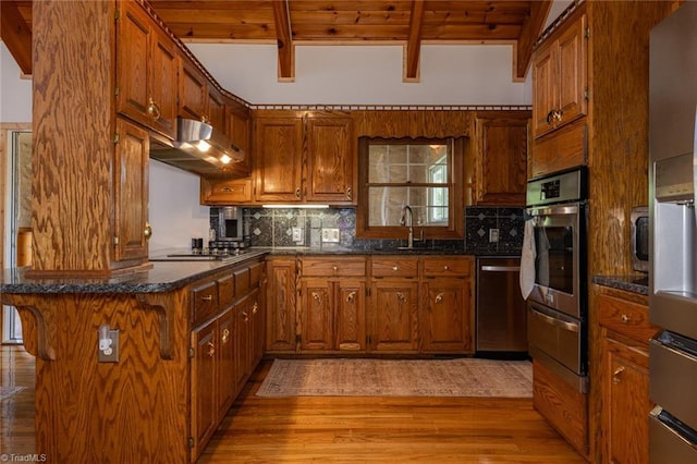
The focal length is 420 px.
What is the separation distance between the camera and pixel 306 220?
13.9ft

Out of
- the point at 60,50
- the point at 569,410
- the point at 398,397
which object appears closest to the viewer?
the point at 60,50

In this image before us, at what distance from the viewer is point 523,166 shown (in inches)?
153

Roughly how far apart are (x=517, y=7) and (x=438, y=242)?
242cm

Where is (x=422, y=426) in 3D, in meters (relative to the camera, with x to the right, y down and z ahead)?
(0.43, 1.14, 2.43)

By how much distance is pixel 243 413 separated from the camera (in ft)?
8.46

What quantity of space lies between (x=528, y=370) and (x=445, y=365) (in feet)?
2.17

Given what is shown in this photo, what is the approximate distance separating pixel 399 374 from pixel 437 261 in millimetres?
1029

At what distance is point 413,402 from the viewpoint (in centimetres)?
276

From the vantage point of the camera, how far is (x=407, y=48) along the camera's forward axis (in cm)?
421

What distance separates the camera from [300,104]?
418 centimetres

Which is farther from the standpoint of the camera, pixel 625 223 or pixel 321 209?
pixel 321 209

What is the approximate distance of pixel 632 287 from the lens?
1670mm

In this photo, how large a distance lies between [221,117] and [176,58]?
951 millimetres

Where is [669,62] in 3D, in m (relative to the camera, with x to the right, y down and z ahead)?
(1.08, -0.57, 1.41)

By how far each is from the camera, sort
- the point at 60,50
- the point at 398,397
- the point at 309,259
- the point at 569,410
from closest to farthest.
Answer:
1. the point at 60,50
2. the point at 569,410
3. the point at 398,397
4. the point at 309,259

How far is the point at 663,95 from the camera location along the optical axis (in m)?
1.42

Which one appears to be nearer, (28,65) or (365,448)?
(365,448)

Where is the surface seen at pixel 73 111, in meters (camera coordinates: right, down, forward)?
(-1.18, -0.51, 1.78)

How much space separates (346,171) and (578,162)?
218cm

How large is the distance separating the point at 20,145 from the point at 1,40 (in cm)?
100

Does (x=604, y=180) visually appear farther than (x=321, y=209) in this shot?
No

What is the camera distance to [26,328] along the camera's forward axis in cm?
161
